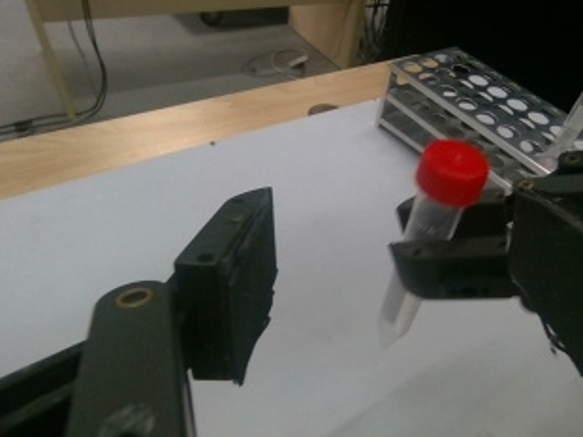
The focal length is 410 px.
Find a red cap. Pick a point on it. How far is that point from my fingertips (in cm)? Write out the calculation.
Where the fingertips would meet: pixel (386, 238), depth ≈ 11.4 cm
Red cap: pixel (452, 172), depth ≈ 12.1 cm
Ahead = object depth − fingertip depth = 12.1 − 11.4 = 0.7 cm
Right of the fingertips ≈ 2.0 cm
Down from the fingertips ≈ -1.9 cm
Straight-line distance = √(ahead² + right² + down²) = √(0.7² + 2.0² + (-1.9)²) = 2.8 cm
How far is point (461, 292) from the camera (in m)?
0.135
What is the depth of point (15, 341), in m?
0.230
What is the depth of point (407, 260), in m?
0.137
